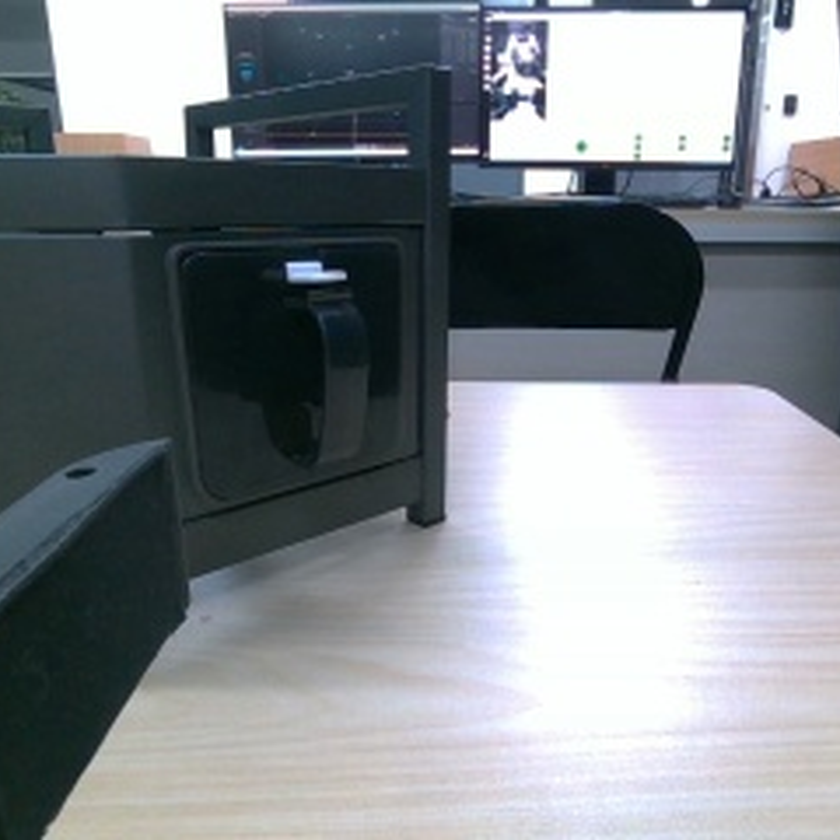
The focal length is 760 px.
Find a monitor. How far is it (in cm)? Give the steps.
Location: (614, 78)
Endpoints: (484, 96), (747, 96)
Span in pixels = 747 - 484 = 263 px
Physical span ≈ 60.5 cm
Distance = focal length * physical span / span in pixels = 760 * 60.5 / 263 = 174.8 cm
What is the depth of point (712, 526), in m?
0.221
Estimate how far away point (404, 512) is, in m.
0.230
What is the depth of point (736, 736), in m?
0.134
